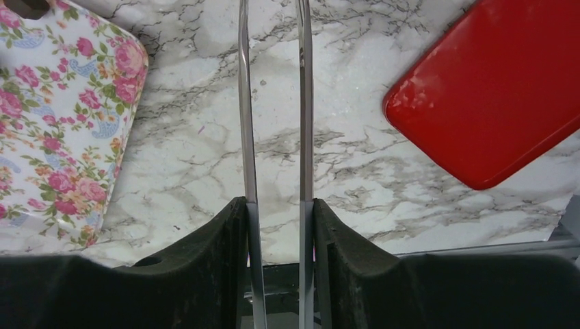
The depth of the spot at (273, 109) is 11.9 inches.
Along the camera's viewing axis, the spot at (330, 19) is 10.1 inches out.
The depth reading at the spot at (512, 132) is 12.5 inches.
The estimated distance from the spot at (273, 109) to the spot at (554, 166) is 13.5 inches.
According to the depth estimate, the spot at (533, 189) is 14.6 inches from the camera.
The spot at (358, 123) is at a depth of 12.4 inches.
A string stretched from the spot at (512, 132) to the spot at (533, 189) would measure 4.3 inches.
